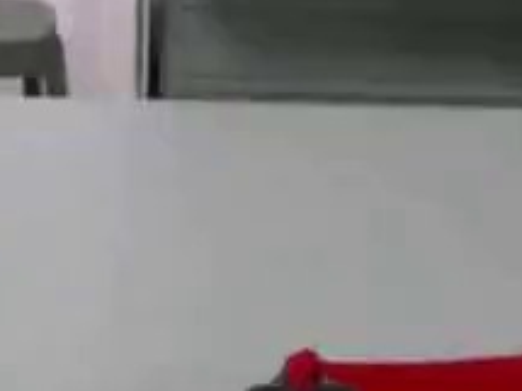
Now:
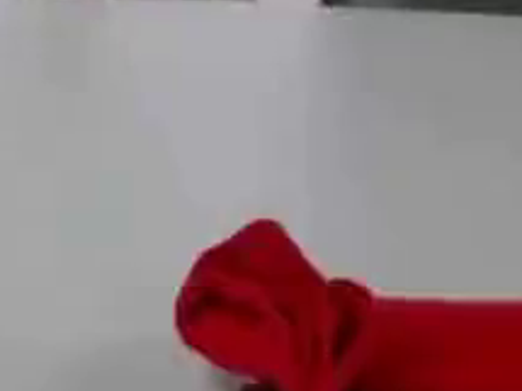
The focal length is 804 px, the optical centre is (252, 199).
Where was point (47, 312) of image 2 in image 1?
out of view
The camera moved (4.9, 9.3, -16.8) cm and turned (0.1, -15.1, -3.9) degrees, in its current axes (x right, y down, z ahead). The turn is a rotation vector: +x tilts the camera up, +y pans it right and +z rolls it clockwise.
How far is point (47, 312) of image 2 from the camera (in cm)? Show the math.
Match in image 1: out of view, so can't triangulate
Depth ≈ 28.5 cm
